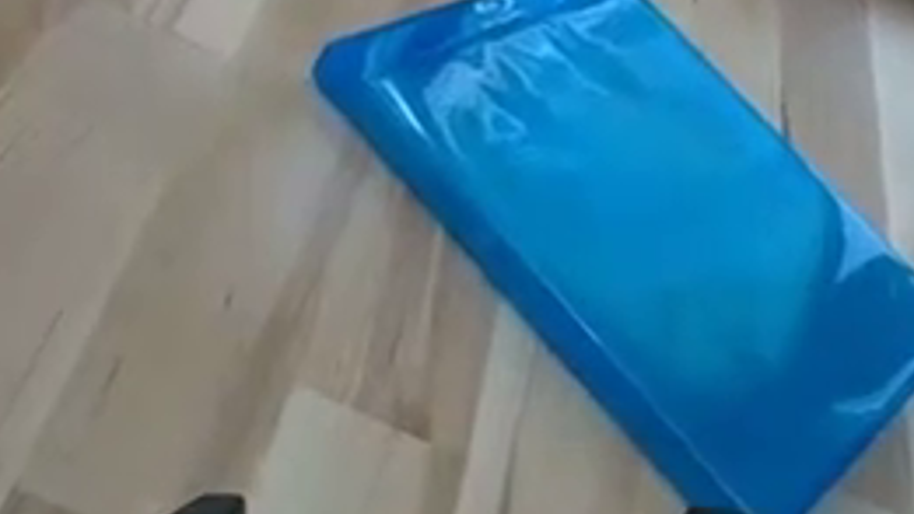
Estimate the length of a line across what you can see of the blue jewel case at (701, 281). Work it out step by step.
Actual size ≈ 17.3 cm
Edge pixels: (440, 7), (862, 450)
Size in pixels = √((862 − 440)² + (450 − 7)²) = 612 px
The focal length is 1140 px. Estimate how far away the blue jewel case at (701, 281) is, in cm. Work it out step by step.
Distance from the camera = focal length × actual size / size in pixels = 1140 × 17.3 / 612 = 32.2 cm
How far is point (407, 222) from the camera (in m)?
0.298
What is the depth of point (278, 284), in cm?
26.9
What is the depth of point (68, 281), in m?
0.245
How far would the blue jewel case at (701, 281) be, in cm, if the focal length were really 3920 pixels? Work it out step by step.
Distance from the camera = focal length × actual size / size in pixels = 3920 × 17.3 / 612 = 110.8 cm
